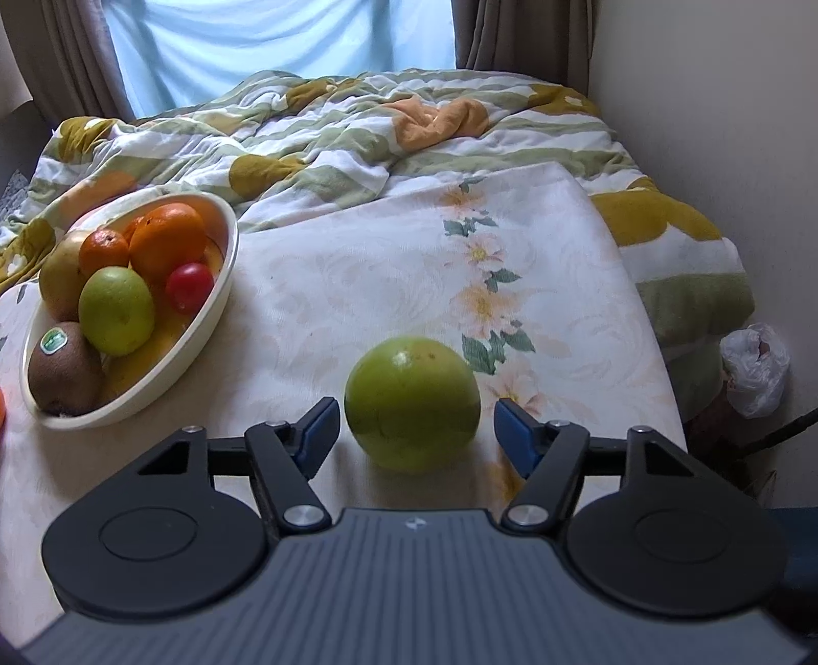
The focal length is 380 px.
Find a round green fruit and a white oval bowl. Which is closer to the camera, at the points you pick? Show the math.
Round green fruit: pixel (412, 402), depth ≈ 11.5 cm
White oval bowl: pixel (225, 266), depth ≈ 18.7 cm
Depths: 11.5 < 18.7
Answer: round green fruit
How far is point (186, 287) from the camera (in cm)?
19.0
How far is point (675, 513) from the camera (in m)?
0.048
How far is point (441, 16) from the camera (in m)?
1.036
